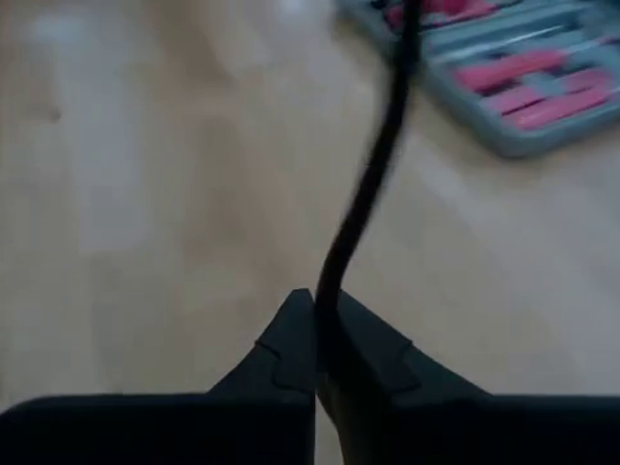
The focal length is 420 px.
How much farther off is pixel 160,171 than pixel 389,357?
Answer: 20.1 cm
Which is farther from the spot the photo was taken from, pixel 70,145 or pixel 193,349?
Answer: Pixel 70,145
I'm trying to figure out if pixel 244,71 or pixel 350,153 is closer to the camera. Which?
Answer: Pixel 350,153
